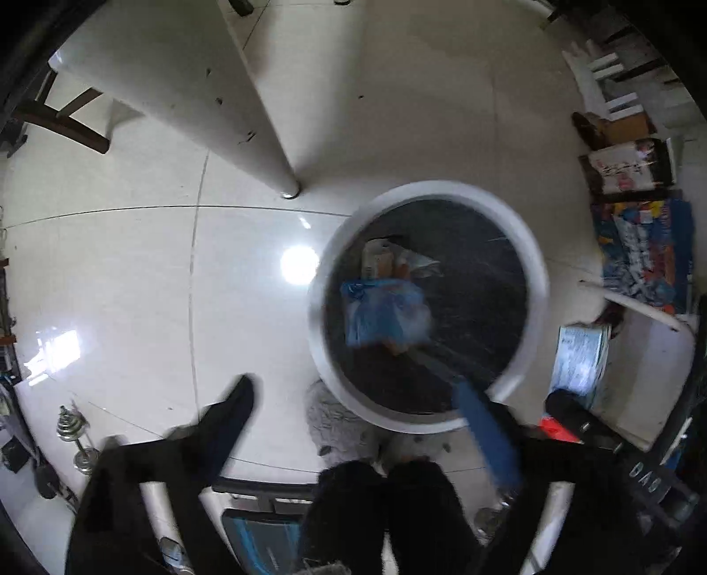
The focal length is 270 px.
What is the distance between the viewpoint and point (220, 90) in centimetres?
10.2

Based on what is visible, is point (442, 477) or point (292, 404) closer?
point (442, 477)

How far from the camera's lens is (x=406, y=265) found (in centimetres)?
44.3

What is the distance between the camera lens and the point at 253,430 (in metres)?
0.55

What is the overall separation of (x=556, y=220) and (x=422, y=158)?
0.36m

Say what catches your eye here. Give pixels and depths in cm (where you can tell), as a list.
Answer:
- grey slipper (336, 420): 47.6 cm
- tiled floor (133, 274): 46.3 cm
- crumpled wrapper (389, 259): 41.3 cm
- white leg (290, 188)
- blue plastic bag (385, 312)

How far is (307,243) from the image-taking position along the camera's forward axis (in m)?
0.48

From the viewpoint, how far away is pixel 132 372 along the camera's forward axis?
1.653 ft

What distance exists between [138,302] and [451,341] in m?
0.64

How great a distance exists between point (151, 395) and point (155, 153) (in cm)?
58.8

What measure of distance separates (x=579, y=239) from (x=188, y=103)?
79.3cm

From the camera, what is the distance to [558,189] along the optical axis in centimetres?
48.6

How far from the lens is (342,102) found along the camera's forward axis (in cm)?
43.1

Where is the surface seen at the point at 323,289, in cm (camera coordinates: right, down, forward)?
(-2.7, -0.9, 22.7)

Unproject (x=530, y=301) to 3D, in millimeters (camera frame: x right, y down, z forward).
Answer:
(193, 1, 254)

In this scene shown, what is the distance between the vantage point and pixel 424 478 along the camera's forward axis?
16.49 inches

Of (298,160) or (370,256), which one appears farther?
(298,160)

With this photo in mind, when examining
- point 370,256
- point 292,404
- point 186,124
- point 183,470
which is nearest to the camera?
point 183,470
